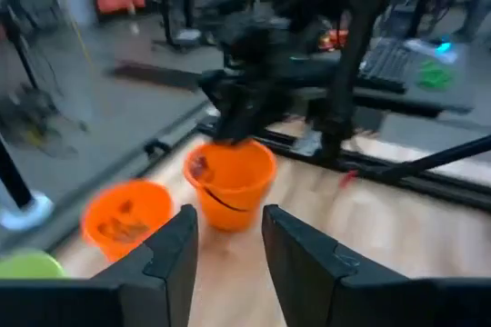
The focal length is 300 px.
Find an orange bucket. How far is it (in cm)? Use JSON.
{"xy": [229, 172], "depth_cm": 63.1}
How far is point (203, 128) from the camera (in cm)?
87.3
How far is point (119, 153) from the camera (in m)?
2.398
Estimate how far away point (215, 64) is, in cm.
390.9
